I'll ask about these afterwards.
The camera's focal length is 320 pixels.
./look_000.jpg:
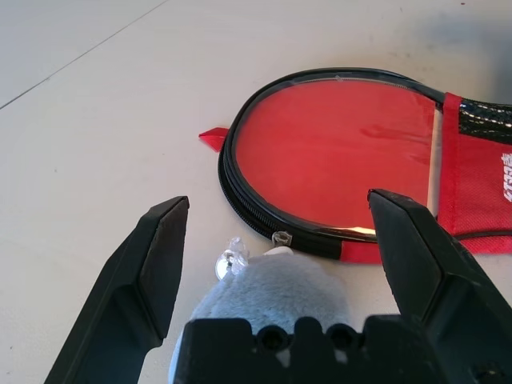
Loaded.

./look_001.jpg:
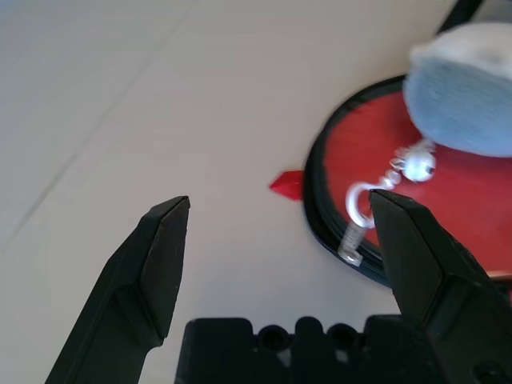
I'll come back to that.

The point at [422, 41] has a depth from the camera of 301 millimeters.
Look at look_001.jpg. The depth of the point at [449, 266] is 75 millimeters.
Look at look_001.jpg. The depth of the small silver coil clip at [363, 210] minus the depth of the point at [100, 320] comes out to 150 millimeters.
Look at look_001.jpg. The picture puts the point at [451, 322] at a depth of 76 millimeters.
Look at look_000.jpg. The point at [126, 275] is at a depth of 79 millimeters.
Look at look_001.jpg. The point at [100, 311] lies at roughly 69 millimeters from the camera.
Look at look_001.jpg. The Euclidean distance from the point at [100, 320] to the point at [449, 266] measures 81 millimeters.
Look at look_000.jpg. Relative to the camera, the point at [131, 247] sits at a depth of 88 millimeters.
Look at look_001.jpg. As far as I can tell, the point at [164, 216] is 102 millimeters from the camera.
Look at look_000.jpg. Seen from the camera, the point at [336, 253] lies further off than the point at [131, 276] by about 124 millimeters.
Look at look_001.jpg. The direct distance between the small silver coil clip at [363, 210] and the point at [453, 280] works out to 148 millimeters.
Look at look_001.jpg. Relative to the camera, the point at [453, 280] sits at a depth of 73 millimeters.
